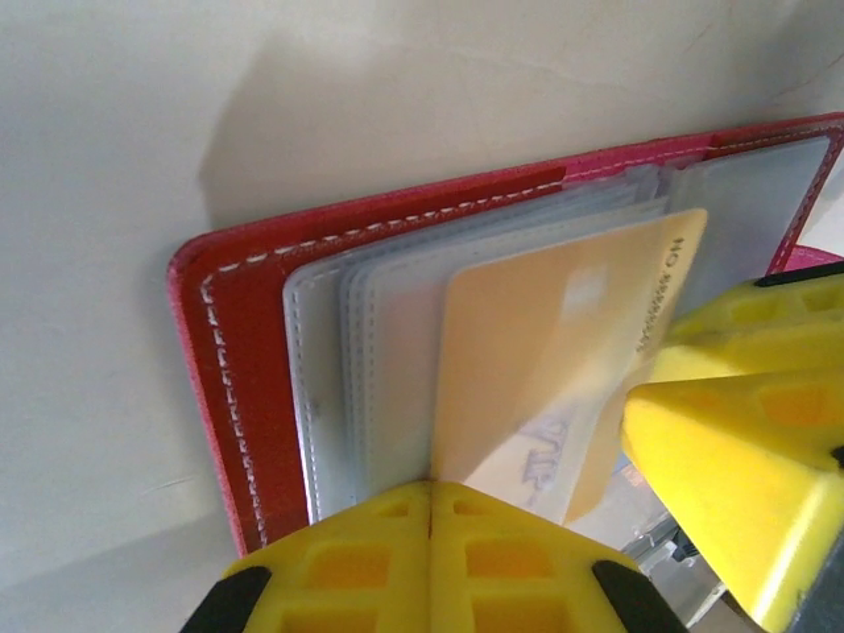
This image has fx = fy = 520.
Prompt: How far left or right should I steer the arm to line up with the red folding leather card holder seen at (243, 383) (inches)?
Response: 0.9 inches to the left, roughly.

